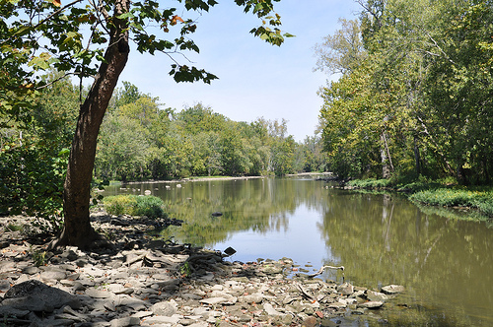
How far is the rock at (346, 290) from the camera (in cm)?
639.1
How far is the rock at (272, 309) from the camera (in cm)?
492.2
